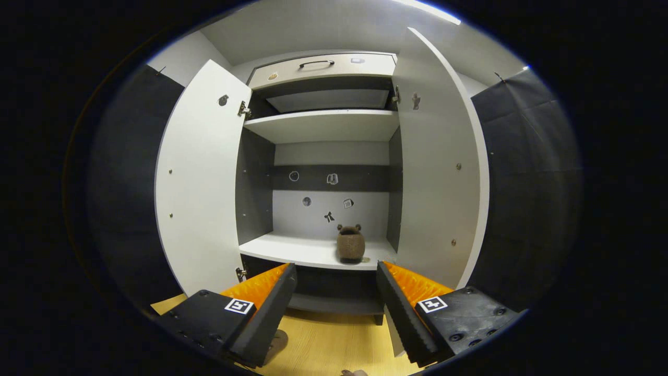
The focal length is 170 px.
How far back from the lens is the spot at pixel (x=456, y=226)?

Depth: 15.1 cm.

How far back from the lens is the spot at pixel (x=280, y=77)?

Depth: 40.5 cm.

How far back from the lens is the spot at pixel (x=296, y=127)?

Depth: 50.3 cm.

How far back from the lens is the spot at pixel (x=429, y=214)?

Depth: 23.0 cm.

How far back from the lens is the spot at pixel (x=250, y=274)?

Depth: 45.5 cm.

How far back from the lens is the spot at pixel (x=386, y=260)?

Depth: 41.8 cm.

